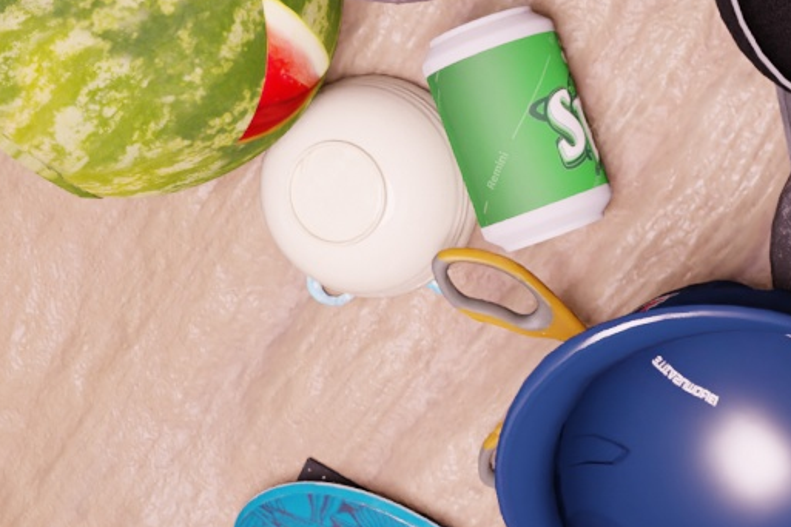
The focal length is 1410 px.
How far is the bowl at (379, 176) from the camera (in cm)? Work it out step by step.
Endpoints: (371, 75), (371, 298)
Actual size ~ 14.6 cm
Size in pixels = 298 - 75 = 223 px
Distance from the camera = focal length * actual size / size in pixels = 1410 * 14.6 / 223 = 92.3 cm
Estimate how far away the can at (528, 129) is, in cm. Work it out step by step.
Endpoints: (477, 19), (558, 236)
Actual size ~ 14.7 cm
Size in pixels = sqrt((558 - 477)**2 + (236 - 19)**2) = 232 px
Distance from the camera = focal length * actual size / size in pixels = 1410 * 14.7 / 232 = 89.3 cm
